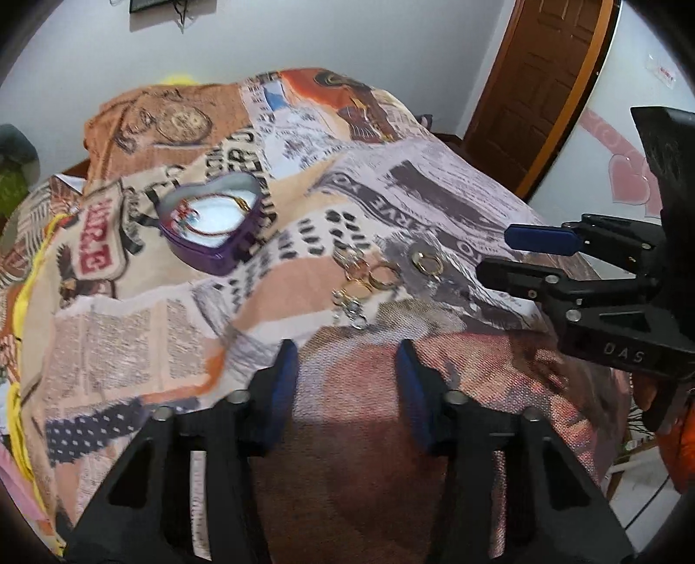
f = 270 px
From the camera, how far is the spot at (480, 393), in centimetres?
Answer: 10.5 cm.
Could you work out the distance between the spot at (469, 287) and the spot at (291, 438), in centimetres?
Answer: Straight line: 13.9 cm.
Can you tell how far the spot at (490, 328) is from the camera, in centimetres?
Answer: I'd say 13.5 cm.
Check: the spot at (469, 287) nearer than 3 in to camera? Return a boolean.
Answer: false
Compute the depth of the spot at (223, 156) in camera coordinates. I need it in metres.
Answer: Around 0.275 m.
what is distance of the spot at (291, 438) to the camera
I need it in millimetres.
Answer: 95 mm, roughly.
